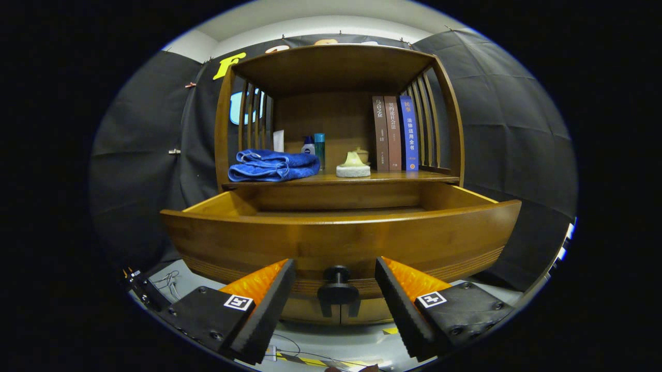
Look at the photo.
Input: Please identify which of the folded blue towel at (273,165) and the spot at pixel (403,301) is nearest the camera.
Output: spot at pixel (403,301)
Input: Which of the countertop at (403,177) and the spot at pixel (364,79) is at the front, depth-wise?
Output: countertop at (403,177)
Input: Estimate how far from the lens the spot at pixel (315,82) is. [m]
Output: 0.480
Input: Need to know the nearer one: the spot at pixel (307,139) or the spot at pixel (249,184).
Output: spot at pixel (249,184)
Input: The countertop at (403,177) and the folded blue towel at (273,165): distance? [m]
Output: 0.269
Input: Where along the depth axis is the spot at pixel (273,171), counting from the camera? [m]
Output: 0.321
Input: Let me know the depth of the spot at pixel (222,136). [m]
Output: 0.313
